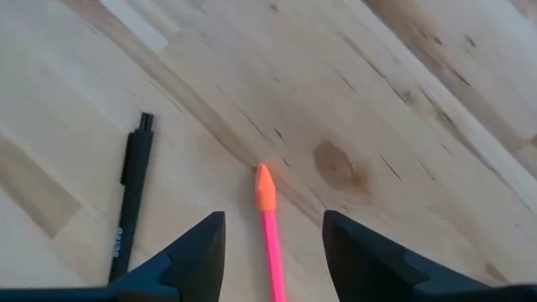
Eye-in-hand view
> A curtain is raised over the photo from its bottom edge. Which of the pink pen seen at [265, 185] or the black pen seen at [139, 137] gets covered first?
The pink pen
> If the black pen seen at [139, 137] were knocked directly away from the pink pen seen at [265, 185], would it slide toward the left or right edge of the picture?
Left
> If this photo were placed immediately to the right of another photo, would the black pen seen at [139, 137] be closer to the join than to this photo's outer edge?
Yes
